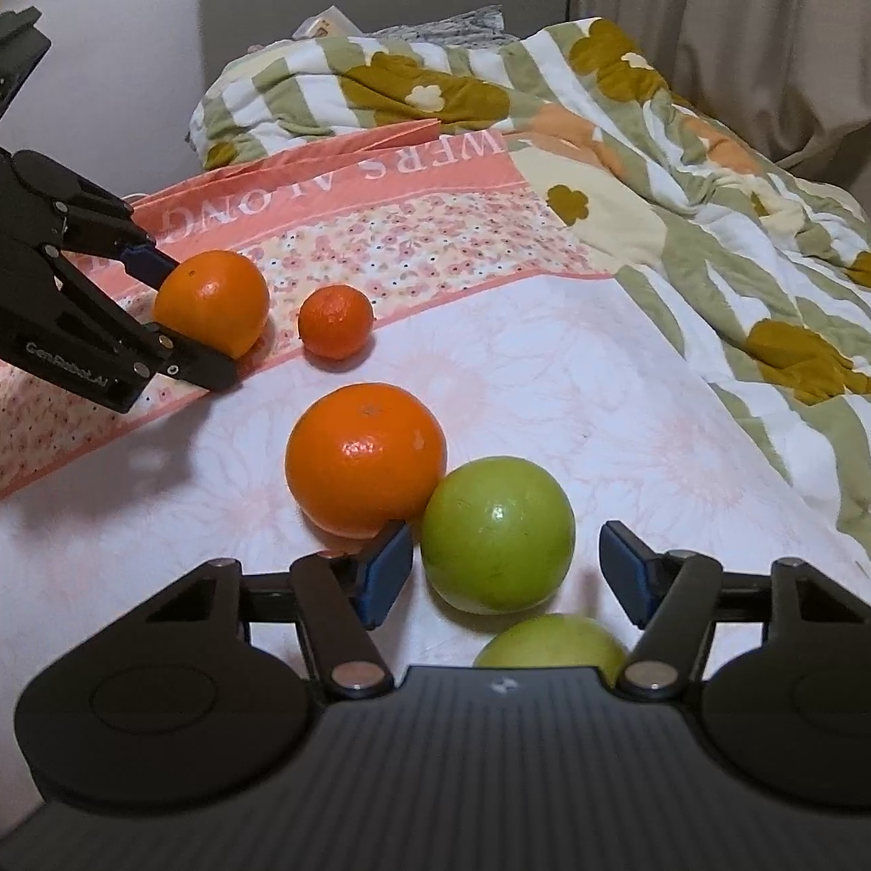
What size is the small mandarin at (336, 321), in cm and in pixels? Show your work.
Real size ≈ 3.4 cm
Opposite edges: (336, 285), (336, 360)
Size in the image = 360 - 285 = 75 px
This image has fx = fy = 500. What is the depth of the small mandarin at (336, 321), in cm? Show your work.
Distance from the camera = focal length * real size / size in the image = 500 * 3.4 / 75 = 22.7 cm
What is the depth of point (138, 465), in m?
0.182
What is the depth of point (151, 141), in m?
0.928
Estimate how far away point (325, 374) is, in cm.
22.6
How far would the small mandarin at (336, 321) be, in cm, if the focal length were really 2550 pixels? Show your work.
Distance from the camera = focal length * real size / size in the image = 2550 * 3.4 / 75 = 115.6 cm
